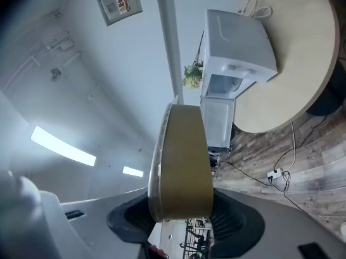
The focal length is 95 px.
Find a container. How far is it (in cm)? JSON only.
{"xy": [179, 162], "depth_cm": 8.6}
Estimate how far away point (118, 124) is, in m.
2.35
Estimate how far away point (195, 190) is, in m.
0.07
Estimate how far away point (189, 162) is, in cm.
8.7
